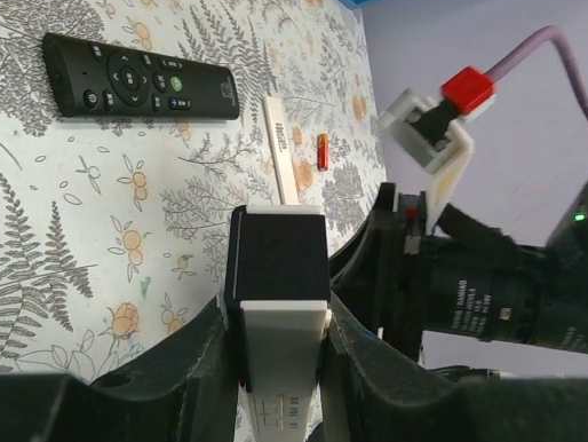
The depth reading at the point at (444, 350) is 805 mm.
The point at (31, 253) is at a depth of 194 mm.
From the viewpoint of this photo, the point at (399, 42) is 785 mm away.
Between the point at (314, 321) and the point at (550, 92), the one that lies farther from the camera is the point at (550, 92).
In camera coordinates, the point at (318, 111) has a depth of 529 mm.
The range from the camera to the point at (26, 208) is 195 mm.
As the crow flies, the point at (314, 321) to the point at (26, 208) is 160 mm.
